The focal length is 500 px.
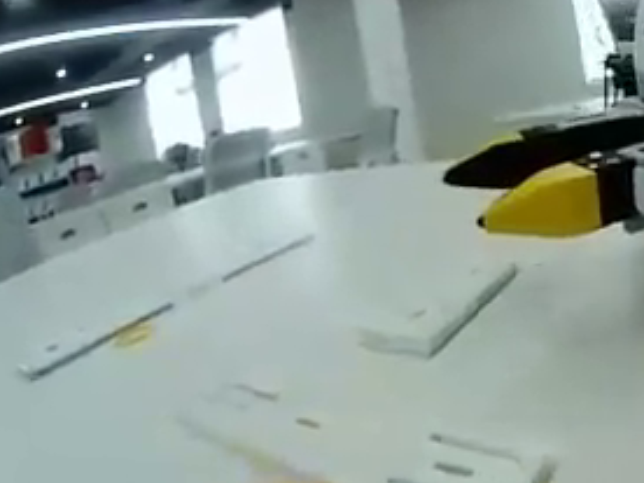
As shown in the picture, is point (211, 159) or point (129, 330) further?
point (211, 159)

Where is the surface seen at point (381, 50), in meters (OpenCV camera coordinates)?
(0.456, -1.665, 4.061)

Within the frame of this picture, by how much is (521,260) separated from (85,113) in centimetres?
698.6

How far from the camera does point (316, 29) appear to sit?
4191 mm

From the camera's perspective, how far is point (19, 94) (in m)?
5.271

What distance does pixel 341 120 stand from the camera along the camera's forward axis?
4.235m

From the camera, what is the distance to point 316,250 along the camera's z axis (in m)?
0.425

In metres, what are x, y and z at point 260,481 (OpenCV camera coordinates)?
(-0.024, 0.081, 0.156)

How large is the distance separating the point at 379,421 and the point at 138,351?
19.0 centimetres

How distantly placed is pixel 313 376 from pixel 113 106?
697.9 centimetres

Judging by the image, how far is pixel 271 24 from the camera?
5.520 meters

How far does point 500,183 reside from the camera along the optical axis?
0.822 ft

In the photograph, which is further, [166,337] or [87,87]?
[87,87]

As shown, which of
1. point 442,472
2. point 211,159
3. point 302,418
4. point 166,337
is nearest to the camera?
point 442,472

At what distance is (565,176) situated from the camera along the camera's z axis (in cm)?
18.5

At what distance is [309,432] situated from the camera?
176mm

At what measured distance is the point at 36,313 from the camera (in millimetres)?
475

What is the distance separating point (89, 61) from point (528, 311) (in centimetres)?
659.4

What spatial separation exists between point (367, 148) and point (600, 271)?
328.3cm

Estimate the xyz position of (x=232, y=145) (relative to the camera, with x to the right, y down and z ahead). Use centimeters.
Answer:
(-52.4, -54.7, 278.1)

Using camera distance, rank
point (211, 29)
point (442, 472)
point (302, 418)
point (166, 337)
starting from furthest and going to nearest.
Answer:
point (211, 29), point (166, 337), point (302, 418), point (442, 472)

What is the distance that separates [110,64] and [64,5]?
6.689 feet

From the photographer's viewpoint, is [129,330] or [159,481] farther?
[129,330]
